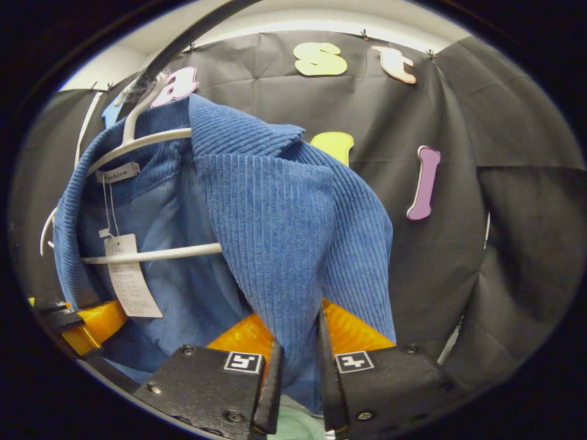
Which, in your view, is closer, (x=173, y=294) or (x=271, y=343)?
(x=271, y=343)

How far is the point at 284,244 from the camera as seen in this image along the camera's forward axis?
0.094 metres

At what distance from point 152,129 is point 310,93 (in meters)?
0.572

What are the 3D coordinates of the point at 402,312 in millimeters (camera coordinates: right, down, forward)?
(476, 461, 681)

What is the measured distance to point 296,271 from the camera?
0.096 m

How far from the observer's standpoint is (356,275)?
0.395ft

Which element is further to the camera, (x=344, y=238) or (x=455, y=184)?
(x=455, y=184)

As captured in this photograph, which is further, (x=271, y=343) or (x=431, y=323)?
(x=431, y=323)

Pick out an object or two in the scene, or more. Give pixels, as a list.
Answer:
- green hamper [292, 425]
- white hanger [152, 253]

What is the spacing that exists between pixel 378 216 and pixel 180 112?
0.169 meters

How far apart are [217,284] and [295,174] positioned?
10.7cm

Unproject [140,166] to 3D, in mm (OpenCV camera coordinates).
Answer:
(-119, -48, 113)

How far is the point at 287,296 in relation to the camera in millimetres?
93

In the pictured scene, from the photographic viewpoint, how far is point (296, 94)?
0.504 m

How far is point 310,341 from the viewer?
0.315 feet

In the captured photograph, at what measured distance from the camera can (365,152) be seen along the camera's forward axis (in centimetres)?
54.2

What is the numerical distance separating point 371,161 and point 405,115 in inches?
10.44

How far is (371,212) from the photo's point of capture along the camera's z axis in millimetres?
123
